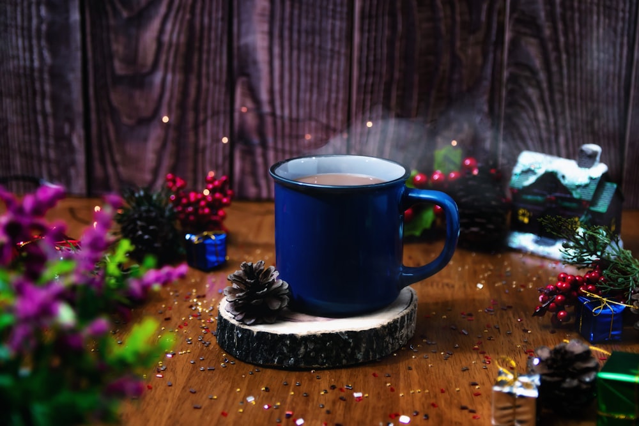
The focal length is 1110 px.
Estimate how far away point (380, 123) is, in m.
0.913
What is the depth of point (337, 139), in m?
0.919
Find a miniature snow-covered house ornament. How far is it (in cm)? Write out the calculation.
Location: (560, 197)
Edge pixels: (510, 218), (606, 177)
Apparent span = sqrt((606 - 510)**2 + (218 - 177)**2) = 104 px
Physical span ~ 7.5 cm
Depth = focal length * physical span / apparent span = 1110 * 7.5 / 104 = 80.0 cm
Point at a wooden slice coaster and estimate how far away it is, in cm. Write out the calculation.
Location: (320, 336)
Edge pixels: (220, 346), (414, 327)
Apparent span = sqrt((414 - 220)**2 + (346 - 327)**2) = 195 px
Physical span ~ 11.3 cm
Depth = focal length * physical span / apparent span = 1110 * 11.3 / 195 = 64.3 cm
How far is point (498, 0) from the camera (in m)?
0.876
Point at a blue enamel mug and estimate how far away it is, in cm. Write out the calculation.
Location: (348, 232)
Edge pixels: (275, 208), (445, 264)
Apparent span = sqrt((445 - 275)**2 + (264 - 208)**2) = 179 px
Physical span ~ 10.6 cm
Depth = focal length * physical span / apparent span = 1110 * 10.6 / 179 = 65.7 cm
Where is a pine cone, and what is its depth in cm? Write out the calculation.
Location: (481, 209)
Edge pixels: (479, 169), (485, 249)
Apparent span = sqrt((485 - 479)**2 + (249 - 169)**2) = 80 px
Physical span ~ 5.9 cm
Depth = focal length * physical span / apparent span = 1110 * 5.9 / 80 = 81.9 cm
